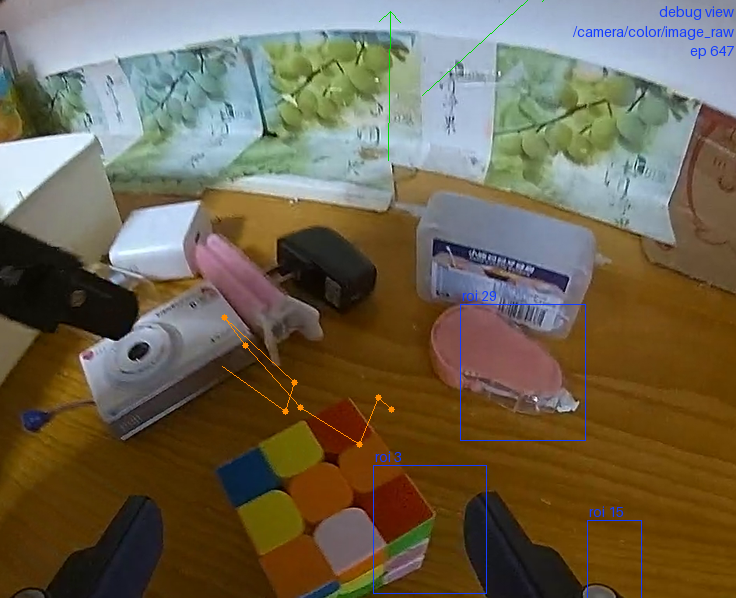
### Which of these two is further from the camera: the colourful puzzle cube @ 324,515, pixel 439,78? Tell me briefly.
Pixel 439,78 is the farther one.

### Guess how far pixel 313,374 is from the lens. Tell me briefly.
I'd estimate 9.5 inches.

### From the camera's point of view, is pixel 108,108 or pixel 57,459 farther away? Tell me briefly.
pixel 108,108

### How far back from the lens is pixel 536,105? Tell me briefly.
Depth: 13.1 inches.

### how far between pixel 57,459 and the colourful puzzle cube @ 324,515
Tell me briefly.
About 6.6 inches apart.

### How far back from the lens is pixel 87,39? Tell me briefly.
Maybe 15.7 inches.

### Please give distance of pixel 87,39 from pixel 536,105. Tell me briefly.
Roughly 17.5 inches.

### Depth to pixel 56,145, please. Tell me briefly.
It's 12.0 inches away.

